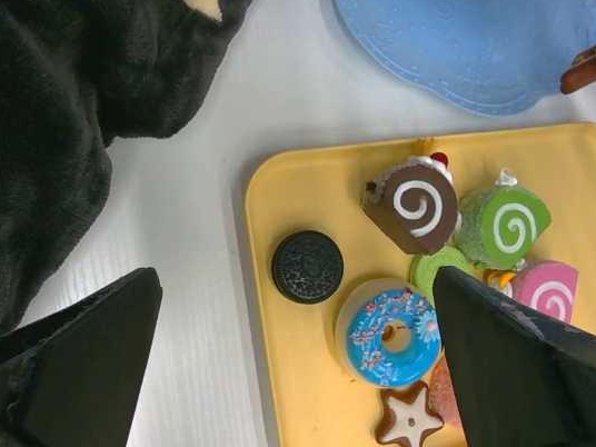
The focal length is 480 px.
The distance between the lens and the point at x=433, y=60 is 34.4 cm.
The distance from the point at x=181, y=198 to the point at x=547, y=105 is 29.1 cm.
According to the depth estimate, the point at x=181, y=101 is 24.2 cm from the camera.
